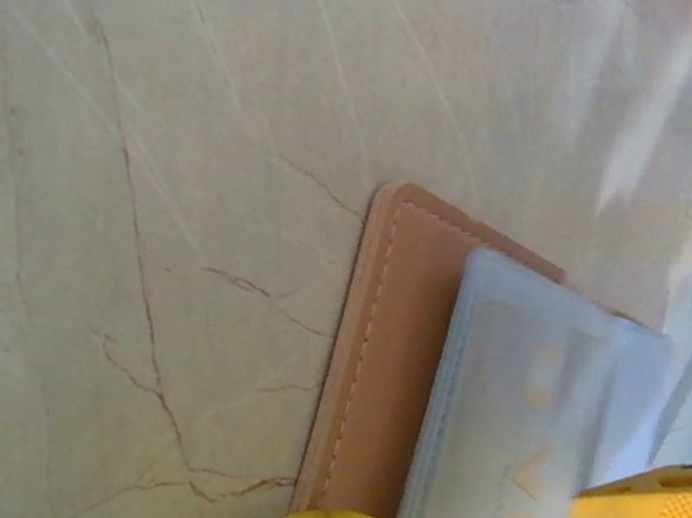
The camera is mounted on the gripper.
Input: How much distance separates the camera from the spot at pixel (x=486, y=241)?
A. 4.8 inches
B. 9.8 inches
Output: A. 4.8 inches
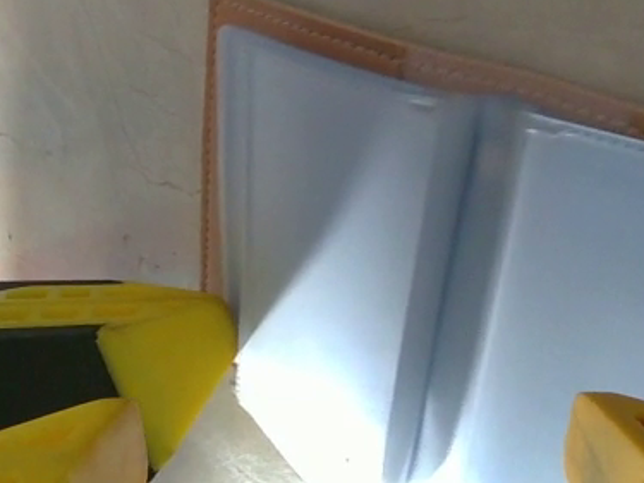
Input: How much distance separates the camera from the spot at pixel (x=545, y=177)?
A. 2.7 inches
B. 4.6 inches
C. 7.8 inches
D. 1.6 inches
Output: B. 4.6 inches
